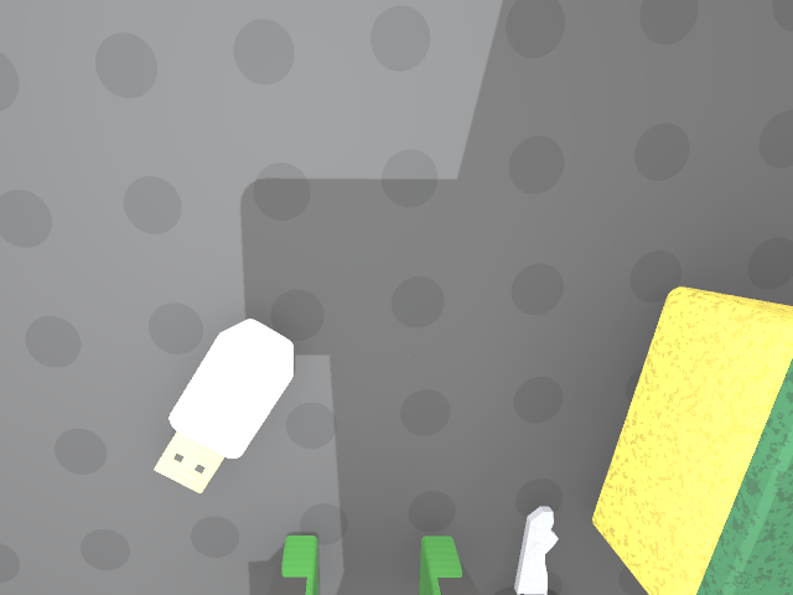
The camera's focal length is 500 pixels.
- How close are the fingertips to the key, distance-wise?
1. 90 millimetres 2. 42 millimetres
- 2.
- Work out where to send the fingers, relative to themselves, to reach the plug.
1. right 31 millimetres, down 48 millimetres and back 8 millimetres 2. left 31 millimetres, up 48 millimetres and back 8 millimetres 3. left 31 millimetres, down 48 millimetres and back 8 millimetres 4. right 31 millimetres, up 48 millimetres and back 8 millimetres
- 2.
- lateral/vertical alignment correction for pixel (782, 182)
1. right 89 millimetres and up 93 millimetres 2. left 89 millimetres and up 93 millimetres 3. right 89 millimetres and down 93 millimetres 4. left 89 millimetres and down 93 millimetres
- 1.
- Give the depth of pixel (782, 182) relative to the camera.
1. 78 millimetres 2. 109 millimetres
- 2.
